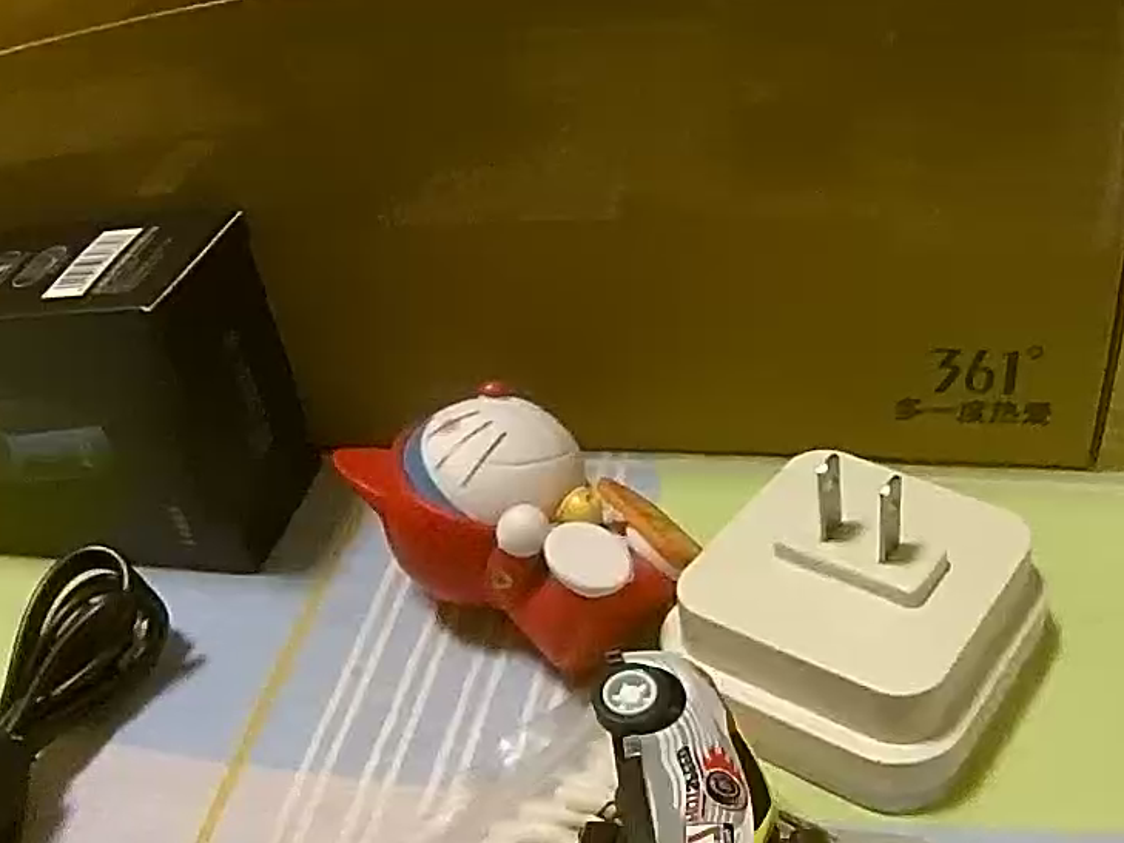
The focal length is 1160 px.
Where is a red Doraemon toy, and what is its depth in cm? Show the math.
Location: (486, 506)
Opposite edges: (443, 601), (580, 451)
Apparent span = sqrt((580 - 443)^2 + (601 - 451)^2) = 203 px
Actual span: about 4.2 cm
Distance = focal length * actual span / apparent span = 1160 * 4.2 / 203 = 24.0 cm
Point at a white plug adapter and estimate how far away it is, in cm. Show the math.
Location: (862, 609)
Opposite edges: (717, 535), (1002, 704)
Apparent span = sqrt((1002 - 717)^2 + (704 - 535)^2) = 331 px
Actual span: about 6.3 cm
Distance = focal length * actual span / apparent span = 1160 * 6.3 / 331 = 22.1 cm
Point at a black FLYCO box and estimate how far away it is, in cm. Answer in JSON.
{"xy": [40, 395], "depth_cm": 23.4}
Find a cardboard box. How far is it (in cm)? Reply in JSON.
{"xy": [700, 122], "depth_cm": 21.8}
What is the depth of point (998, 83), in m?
0.204
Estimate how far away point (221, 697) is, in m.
0.239
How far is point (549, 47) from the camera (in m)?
0.208
